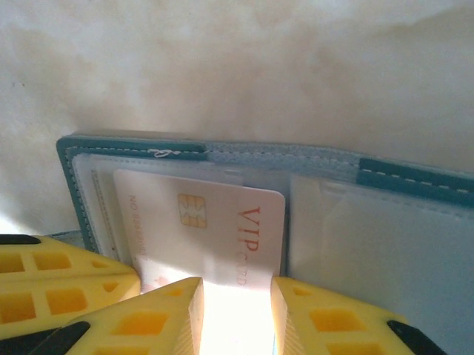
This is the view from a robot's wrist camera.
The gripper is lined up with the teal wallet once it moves 3.4 cm to the right and 3.1 cm up.
